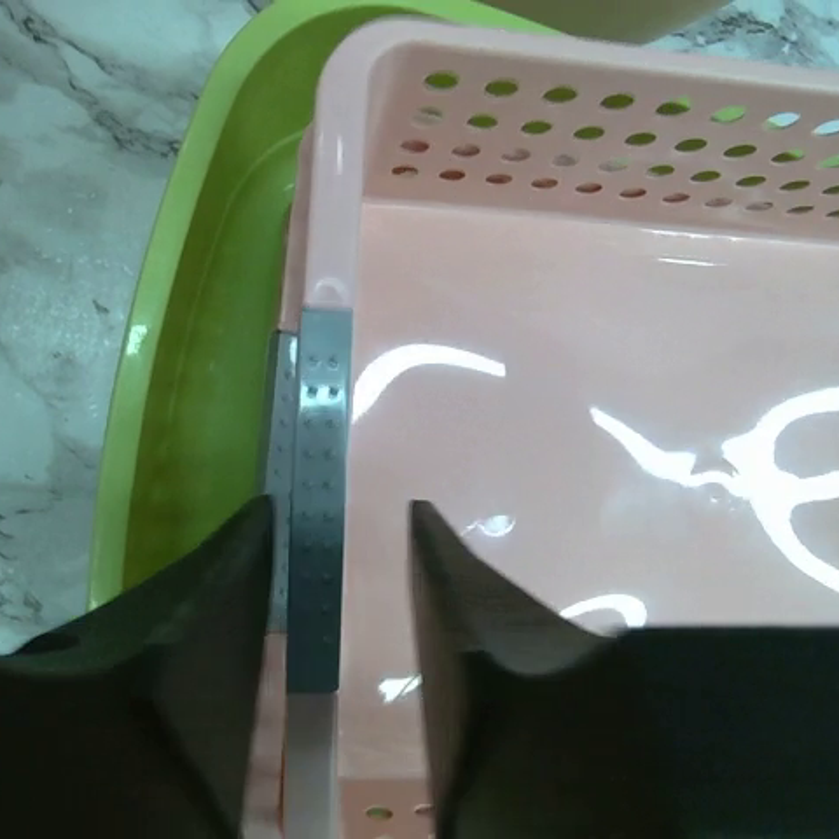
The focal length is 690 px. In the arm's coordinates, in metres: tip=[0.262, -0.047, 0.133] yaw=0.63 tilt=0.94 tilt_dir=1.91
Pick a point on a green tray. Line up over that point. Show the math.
Green tray: at (184, 436)
Where the gripper would land: (241, 482)
Offset right in the picture ~ -0.021 m
Offset up in the picture ~ 0.018 m
Picture right, in the arm's axes = (cos(yaw), sin(yaw)) = (cos(0.63), sin(0.63)) = (0.808, 0.589)
Picture up, in the arm's axes = (-sin(yaw), cos(yaw)) = (-0.589, 0.808)
Move = offset right * picture right + offset up * picture up = -0.021 * (0.808, 0.589) + 0.018 * (-0.589, 0.808) = (-0.028, 0.002) m
Target = tip + move = (0.262, -0.047) + (-0.028, 0.002) = (0.234, -0.045) m
Length of the move = sqrt((-0.028)**2 + 0.002**2) = 0.028 m
Already lined up (within 0.02 m)? 0.028 >= 0.02, so no
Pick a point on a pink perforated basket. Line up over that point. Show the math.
Pink perforated basket: at (623, 270)
Where the gripper would land: (241, 482)
Offset right in the picture ~ 0.128 m
Offset up in the picture ~ 0.077 m
Picture right, in the arm's axes = (cos(yaw), sin(yaw)) = (cos(0.63), sin(0.63)) = (0.808, 0.589)
Picture up, in the arm's axes = (-sin(yaw), cos(yaw)) = (-0.589, 0.808)
Move = offset right * picture right + offset up * picture up = 0.128 * (0.808, 0.589) + 0.077 * (-0.589, 0.808) = (0.058, 0.138) m
Target = tip + move = (0.262, -0.047) + (0.058, 0.138) = (0.320, 0.091) m
Length of the move = sqrt(0.058**2 + 0.138**2) = 0.150 m
Already lined up (within 0.02 m)? 0.150 >= 0.02, so no
